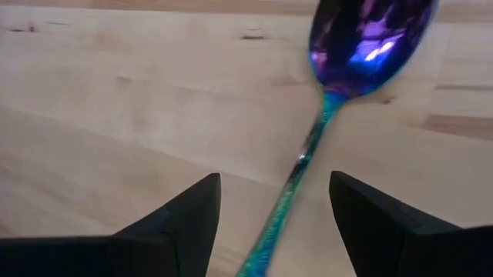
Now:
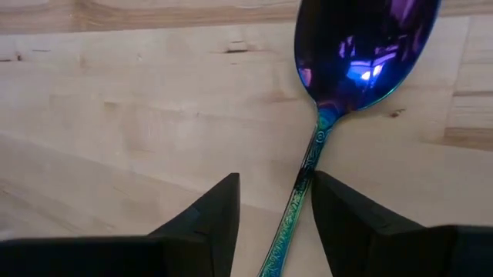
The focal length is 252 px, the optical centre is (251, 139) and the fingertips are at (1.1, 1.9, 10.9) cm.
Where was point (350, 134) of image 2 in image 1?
[349, 117]
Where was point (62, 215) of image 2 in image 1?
[58, 188]
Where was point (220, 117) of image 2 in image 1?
[230, 97]
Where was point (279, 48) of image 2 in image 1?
[291, 37]
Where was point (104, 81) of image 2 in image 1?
[119, 56]
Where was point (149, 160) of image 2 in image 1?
[156, 135]
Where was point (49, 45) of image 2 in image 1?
[66, 18]
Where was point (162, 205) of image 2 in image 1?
[165, 179]
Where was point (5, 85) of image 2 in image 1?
[12, 54]
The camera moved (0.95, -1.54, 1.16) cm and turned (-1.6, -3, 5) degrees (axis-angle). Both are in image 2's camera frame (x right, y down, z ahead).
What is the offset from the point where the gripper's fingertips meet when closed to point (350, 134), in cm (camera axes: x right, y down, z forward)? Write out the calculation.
In image 1: (349, 117)
Lens distortion: small
Without the rotation = (349, 117) rotated by (1.6, 3, -5) degrees = (362, 100)
Disparity in y = 100 − 134 = -34 px
Pixels from centre = 100 − 139 = -39 px
Depth = (focal length × move down − pixels from centre × move ahead) / disparity = (252 × (-1.54) − (-39) × 1.16) / (-34) = (-388.08 − (-45.24)) / (-34) = -342.84 / (-34) = 10.1 cm
Right of the camera = (x − centre x) × depth / focal length = (350 − 251) × 10.1 / 252 = 4.0 cm
Down from the camera = (y − centre y) × depth / focal length = (134 − 139) × 10.1 / 252 = -0.2 cm
From the fingertips = (right, down, depth) − fingertips = (4.0, -0.2, 10.1) − (1.1, 1.9, 10.9) = (2.9, -2.1, -0.8) cm
Between the fingers? no
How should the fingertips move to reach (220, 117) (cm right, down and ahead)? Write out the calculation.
In image 1: (230, 97)
Lens distortion: small
Without the rotation = (230, 97) rotated by (1.6, 3, -5) degrees = (239, 91)
Disparity in y = 91 − 117 = -26 px
Pixels from centre = 91 − 139 = -48 px
Depth = (focal length × move down − pixels from centre × move ahead) / disparity = (252 × (-1.54) − (-48) × 1.16) / (-26) = (-388.08 − (-55.68)) / (-26) = -332.4 / (-26) = 12.8 cm
Right of the camera = (x − centre x) × depth / focal length = (220 − 251) × 12.8 / 252 = -1.6 cm
Down from the camera = (y − centre y) × depth / focal length = (117 − 139) × 12.8 / 252 = -1.1 cm
From the fingertips = (right, down, depth) − fingertips = (-1.6, -1.1, 12.8) − (1.1, 1.9, 10.9) = (-2.7, -3.0, 1.9) cm
Between the fingers? no
